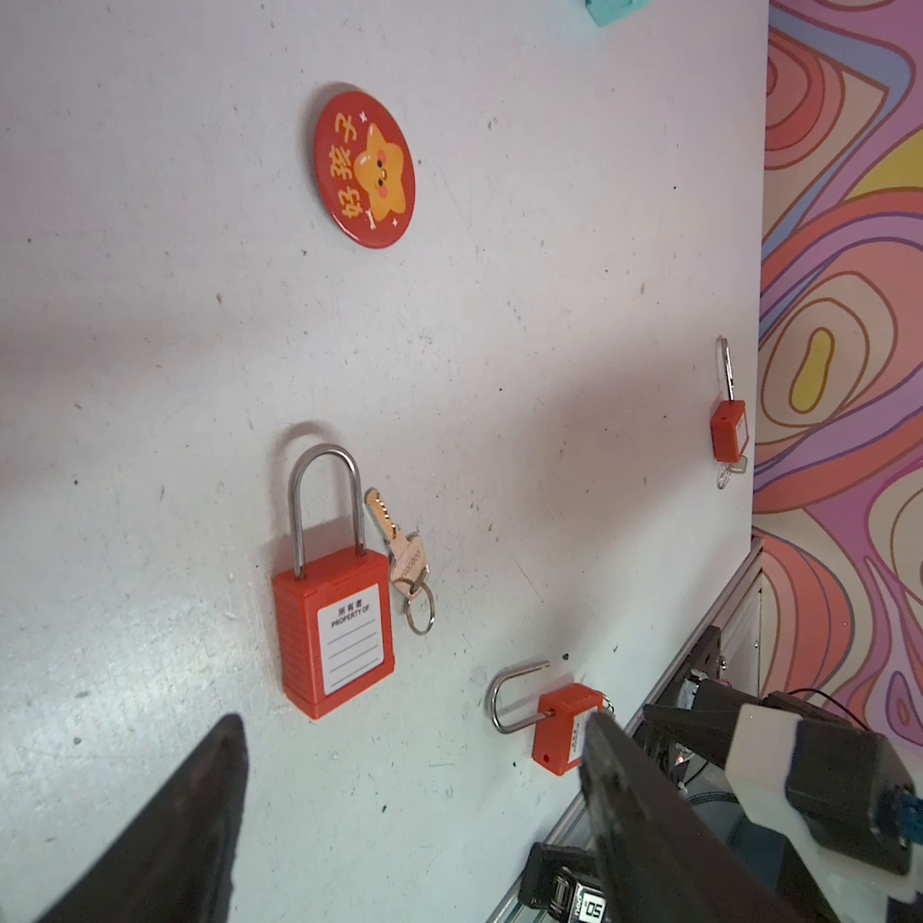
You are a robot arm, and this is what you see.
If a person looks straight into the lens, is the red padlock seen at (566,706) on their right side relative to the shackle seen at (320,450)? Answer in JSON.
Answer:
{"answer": "no"}
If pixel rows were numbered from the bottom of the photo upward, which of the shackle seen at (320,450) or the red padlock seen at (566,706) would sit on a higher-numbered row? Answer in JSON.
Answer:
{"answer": "the shackle"}
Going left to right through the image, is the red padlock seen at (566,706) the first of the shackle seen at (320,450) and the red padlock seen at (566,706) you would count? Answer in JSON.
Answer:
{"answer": "no"}
